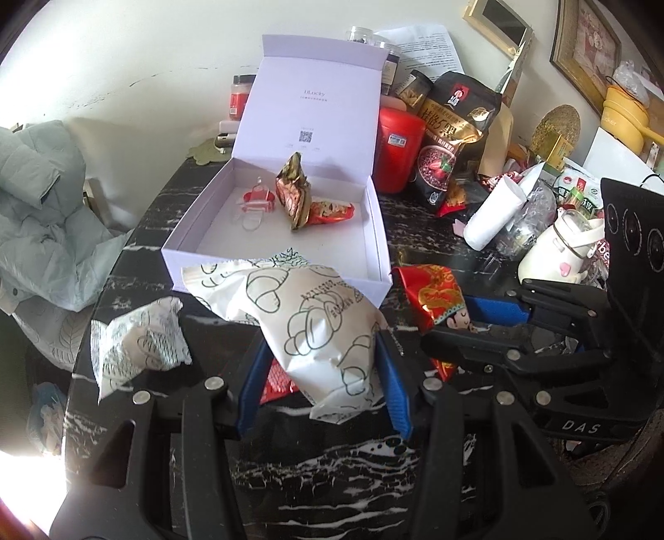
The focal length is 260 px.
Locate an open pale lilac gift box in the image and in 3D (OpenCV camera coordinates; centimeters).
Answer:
(375, 286), at (4.6, 1.8, 22.5)

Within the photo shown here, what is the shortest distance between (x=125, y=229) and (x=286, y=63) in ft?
2.549

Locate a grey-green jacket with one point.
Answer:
(37, 216)

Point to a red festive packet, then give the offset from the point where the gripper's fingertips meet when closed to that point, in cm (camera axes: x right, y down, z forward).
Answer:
(436, 295), offset (5.9, -2.0, -0.6)

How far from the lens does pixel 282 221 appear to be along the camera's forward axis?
0.350 m

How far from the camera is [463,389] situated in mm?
218

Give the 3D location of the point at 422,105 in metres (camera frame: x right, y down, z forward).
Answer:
(0.215, -0.352, 0.448)

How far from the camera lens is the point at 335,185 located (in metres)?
0.393

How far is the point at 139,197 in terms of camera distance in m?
0.632

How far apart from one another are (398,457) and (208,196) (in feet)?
1.170

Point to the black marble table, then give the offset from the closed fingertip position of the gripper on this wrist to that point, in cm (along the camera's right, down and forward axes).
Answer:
(332,469), offset (0.6, 12.7, 2.6)

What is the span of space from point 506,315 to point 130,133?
83.9 centimetres

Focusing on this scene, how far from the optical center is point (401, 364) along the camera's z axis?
0.089m

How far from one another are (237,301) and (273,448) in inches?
5.65

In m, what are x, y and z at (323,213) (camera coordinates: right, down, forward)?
(-0.001, -0.072, 0.341)

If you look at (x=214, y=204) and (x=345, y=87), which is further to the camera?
(x=345, y=87)

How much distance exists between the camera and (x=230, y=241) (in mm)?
307

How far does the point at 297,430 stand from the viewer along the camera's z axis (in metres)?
0.177

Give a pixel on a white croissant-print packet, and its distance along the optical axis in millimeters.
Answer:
(315, 327), 88 millimeters

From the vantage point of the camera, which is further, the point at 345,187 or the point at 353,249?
the point at 345,187

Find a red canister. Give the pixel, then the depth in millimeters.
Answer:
(398, 150), 391 millimeters

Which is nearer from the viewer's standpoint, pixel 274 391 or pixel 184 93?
pixel 274 391

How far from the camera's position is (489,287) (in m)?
0.335
